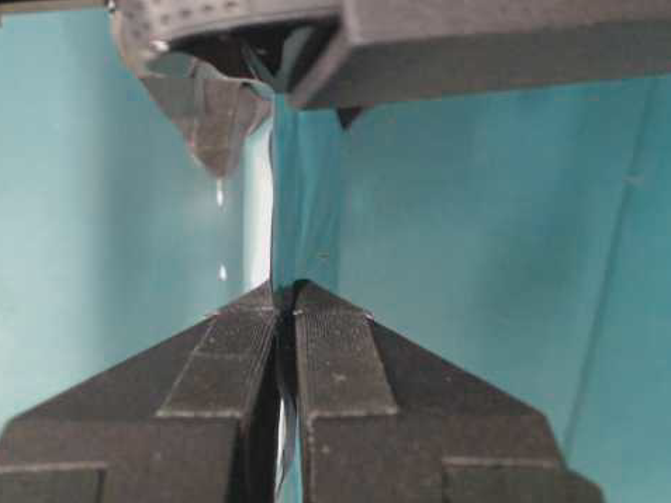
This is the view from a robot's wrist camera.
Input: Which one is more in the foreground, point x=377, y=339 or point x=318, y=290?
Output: point x=377, y=339
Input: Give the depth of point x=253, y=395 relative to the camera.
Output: ~0.103 m
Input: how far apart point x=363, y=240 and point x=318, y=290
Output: ~0.174 m
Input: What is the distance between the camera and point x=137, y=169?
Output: ~0.292 m
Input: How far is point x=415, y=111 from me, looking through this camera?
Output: ~0.301 m
